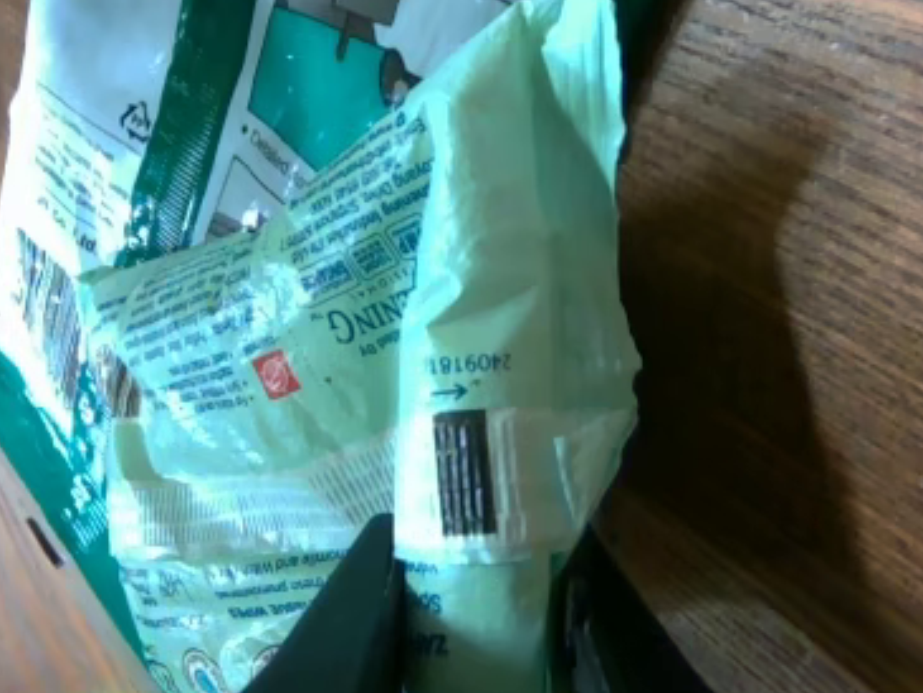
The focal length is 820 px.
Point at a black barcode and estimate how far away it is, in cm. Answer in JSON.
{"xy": [458, 428], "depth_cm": 7.4}
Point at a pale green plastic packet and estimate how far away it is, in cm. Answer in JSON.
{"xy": [375, 352], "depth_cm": 9.5}
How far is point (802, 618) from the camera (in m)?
0.093
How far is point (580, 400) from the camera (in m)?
0.077
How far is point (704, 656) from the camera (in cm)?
10.2
